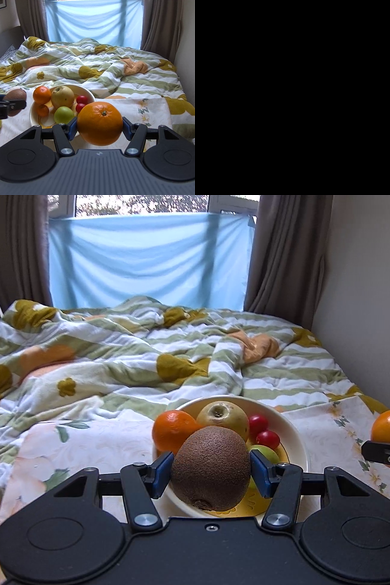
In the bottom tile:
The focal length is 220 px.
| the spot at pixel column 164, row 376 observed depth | 68 cm |
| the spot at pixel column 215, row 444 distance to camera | 13 cm |
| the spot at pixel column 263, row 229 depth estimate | 98 cm |
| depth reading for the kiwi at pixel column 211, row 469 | 12 cm |
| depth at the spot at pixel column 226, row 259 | 124 cm |
